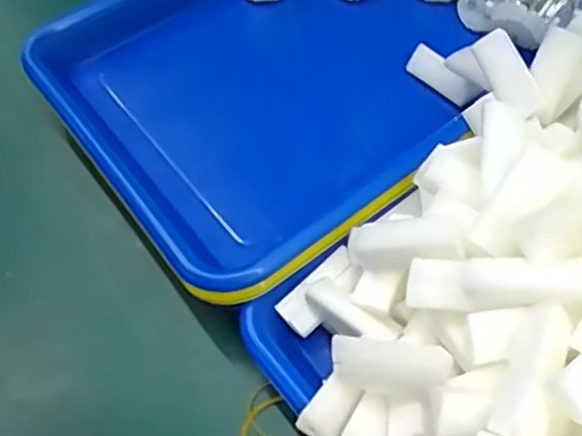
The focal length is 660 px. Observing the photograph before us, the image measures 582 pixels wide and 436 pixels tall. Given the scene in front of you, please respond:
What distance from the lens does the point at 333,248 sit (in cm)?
32.2

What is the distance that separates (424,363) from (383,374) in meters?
0.016

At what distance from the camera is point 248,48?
0.455 m

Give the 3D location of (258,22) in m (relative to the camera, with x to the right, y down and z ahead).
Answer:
(-0.021, -0.138, 0.472)

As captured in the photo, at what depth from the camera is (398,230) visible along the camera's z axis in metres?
0.280

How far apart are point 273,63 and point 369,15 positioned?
2.89 inches

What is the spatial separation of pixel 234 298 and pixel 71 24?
238 millimetres

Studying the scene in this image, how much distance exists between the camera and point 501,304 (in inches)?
8.97

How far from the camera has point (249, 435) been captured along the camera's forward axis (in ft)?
1.020

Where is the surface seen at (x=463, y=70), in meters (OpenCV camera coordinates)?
(0.098, -0.083, 0.366)

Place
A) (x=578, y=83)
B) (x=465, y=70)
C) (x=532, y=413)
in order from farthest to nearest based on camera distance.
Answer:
(x=465, y=70) > (x=578, y=83) > (x=532, y=413)

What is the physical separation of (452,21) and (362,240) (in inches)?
8.49

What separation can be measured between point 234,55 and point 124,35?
0.076 m

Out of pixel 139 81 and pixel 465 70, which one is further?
pixel 139 81

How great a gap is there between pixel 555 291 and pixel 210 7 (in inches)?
13.43

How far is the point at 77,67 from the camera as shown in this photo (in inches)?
17.59

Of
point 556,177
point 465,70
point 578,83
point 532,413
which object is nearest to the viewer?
point 532,413

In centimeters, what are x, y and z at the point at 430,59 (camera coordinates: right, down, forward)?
(8.4, -9.5, 39.1)

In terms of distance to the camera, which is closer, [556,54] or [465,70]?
[556,54]

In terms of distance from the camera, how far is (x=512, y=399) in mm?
201

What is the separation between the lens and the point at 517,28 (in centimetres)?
38.3

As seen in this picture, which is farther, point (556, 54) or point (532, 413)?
point (556, 54)

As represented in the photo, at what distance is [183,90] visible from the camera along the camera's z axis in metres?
0.438
